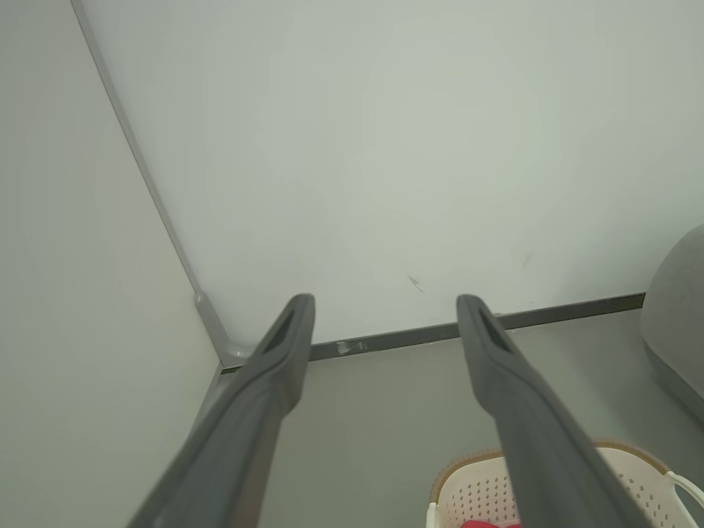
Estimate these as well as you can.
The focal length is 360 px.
* **the spot at <146, 430> depth:** 59.7 cm
* **the spot at <146, 346> distance to camera:** 64.6 cm
* **range to the spot at <42, 137>:** 53.2 cm
* **the spot at <297, 61>-the spot at <31, 199> closer to camera:** the spot at <31, 199>
